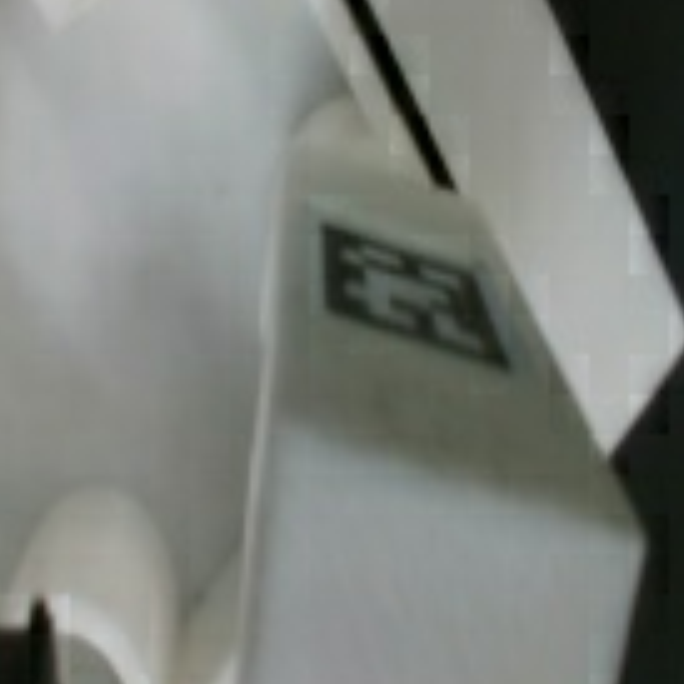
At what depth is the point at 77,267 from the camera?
0.154m

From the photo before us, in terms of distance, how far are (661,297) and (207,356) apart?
85mm

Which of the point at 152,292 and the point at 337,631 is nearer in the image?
the point at 337,631

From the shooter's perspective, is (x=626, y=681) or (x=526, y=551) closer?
(x=526, y=551)

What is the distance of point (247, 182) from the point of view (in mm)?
153

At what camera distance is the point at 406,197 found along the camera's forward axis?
119mm

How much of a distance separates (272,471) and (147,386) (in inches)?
3.99

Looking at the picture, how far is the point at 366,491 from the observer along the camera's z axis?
0.064m

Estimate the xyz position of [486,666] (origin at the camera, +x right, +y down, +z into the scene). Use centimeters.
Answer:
(1.2, 1.5, 6.8)

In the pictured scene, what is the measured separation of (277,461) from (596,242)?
80 millimetres

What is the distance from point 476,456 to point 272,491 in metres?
0.018

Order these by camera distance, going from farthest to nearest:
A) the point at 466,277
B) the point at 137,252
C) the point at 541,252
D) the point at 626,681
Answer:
the point at 626,681 → the point at 137,252 → the point at 541,252 → the point at 466,277

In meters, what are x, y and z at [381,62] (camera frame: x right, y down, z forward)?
(0.008, -0.030, 0.149)

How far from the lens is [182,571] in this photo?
167mm

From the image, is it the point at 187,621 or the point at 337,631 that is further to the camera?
the point at 187,621

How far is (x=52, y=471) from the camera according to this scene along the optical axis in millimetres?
162

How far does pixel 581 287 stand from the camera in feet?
0.425

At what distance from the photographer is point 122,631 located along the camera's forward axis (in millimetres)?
142

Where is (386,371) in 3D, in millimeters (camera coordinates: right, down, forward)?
(4, 2, 75)

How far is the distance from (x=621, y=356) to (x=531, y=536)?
7.3cm

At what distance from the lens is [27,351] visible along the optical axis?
15.7cm

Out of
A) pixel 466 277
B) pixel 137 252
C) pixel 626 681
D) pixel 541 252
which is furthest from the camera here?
pixel 626 681

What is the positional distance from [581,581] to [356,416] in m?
0.020
